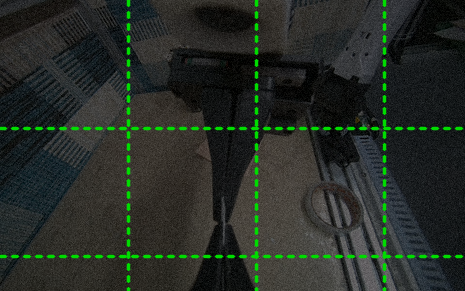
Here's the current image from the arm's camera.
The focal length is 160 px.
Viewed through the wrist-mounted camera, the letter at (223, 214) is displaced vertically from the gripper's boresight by 7 millimetres up.
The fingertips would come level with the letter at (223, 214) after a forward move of 8 millimetres.
